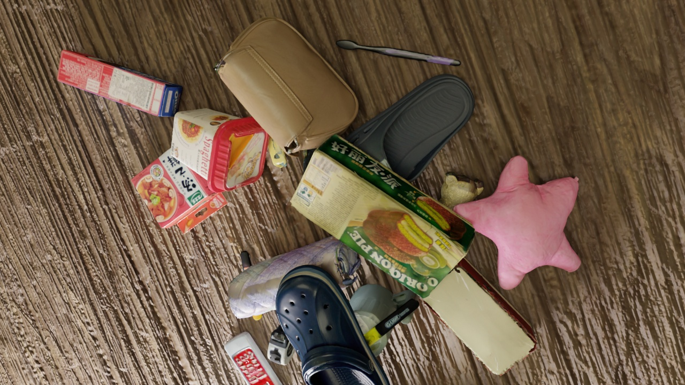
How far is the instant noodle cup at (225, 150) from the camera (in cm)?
77.7
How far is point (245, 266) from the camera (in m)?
0.853
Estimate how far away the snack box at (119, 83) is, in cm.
83.3
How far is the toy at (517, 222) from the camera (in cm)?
69.3
